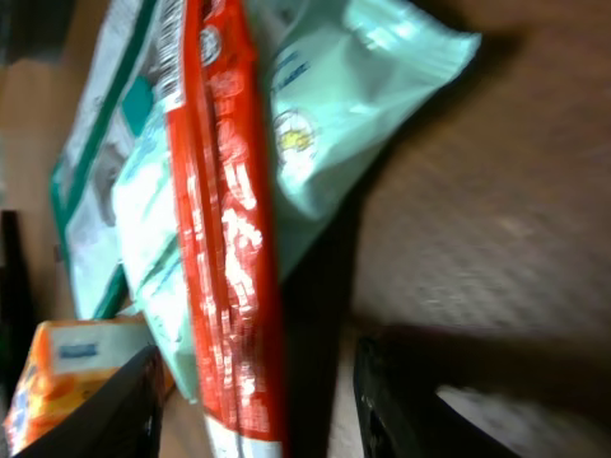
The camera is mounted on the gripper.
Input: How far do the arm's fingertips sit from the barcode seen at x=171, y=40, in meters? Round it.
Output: 0.09 meters
